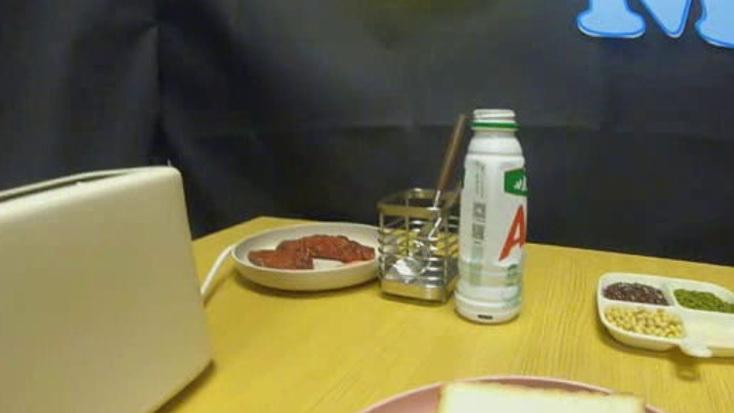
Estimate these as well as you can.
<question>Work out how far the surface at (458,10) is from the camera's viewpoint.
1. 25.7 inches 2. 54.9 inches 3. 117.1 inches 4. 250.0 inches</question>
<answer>1</answer>
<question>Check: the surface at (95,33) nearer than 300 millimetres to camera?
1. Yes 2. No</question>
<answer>2</answer>
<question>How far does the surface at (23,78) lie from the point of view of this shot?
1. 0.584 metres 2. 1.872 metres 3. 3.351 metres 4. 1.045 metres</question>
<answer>1</answer>
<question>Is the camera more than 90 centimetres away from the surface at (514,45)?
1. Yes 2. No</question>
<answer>2</answer>
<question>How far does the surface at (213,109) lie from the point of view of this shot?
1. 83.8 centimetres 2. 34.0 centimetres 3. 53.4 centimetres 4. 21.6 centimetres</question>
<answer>1</answer>
